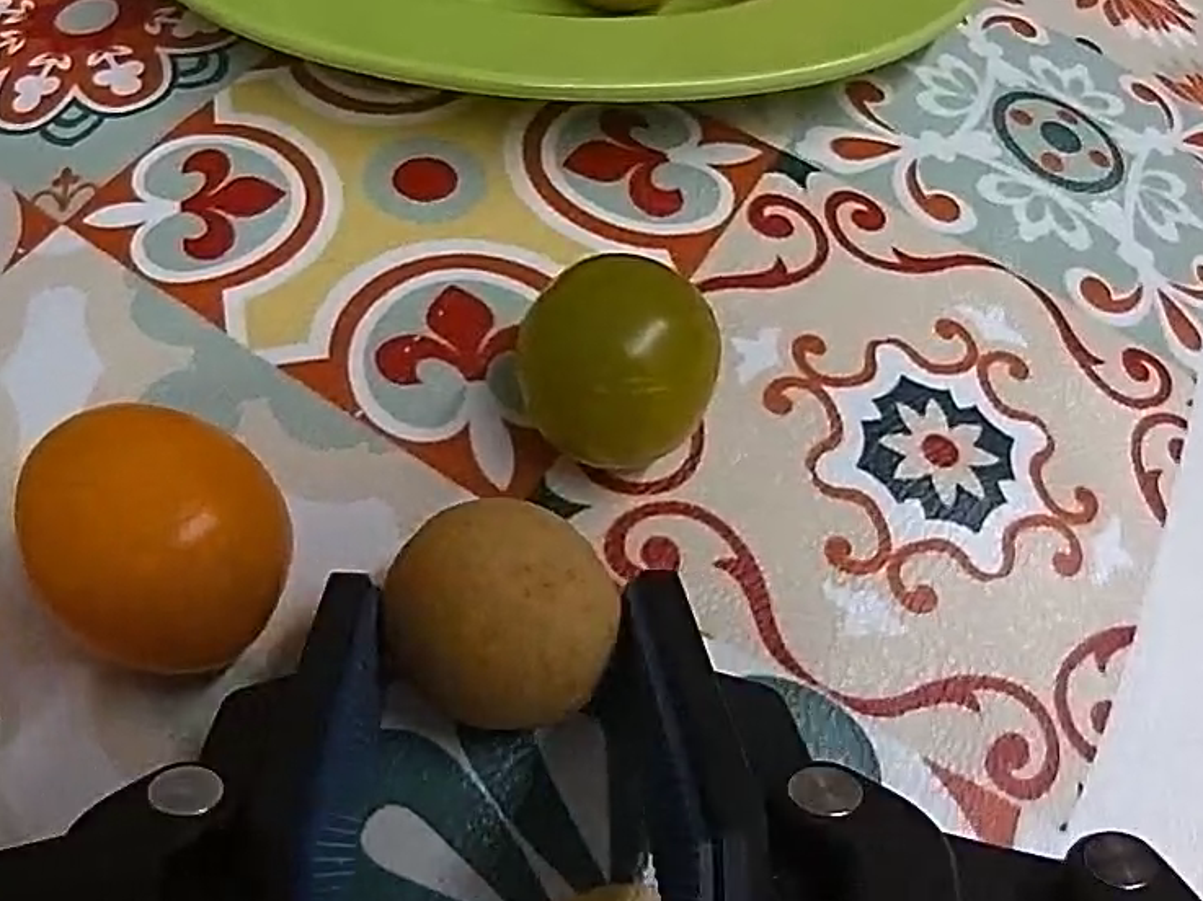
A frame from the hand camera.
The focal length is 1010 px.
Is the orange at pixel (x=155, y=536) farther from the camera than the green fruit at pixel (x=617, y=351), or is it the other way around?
The more distant is the green fruit.
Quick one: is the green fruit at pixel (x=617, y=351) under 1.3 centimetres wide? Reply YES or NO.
NO
